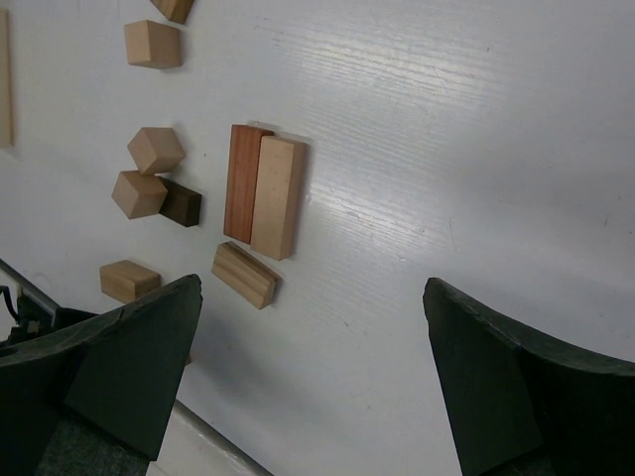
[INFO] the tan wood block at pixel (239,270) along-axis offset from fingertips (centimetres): 10.2
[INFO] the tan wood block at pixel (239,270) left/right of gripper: left
